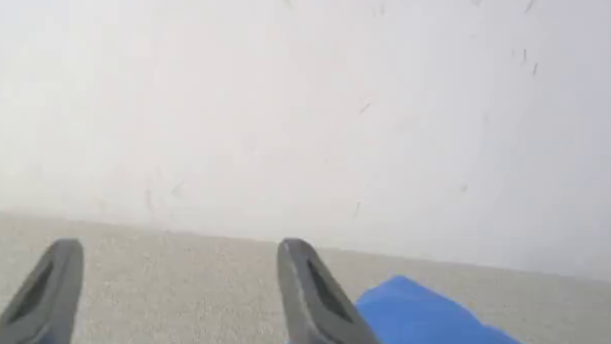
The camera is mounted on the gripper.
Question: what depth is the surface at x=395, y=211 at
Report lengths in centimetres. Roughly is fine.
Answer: About 67 cm

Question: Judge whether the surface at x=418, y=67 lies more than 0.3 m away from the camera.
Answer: Yes

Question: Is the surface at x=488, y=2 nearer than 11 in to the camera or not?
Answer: No

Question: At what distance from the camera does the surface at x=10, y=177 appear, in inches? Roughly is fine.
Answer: About 22 in

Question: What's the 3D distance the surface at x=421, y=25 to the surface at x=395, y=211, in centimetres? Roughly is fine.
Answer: About 22 cm

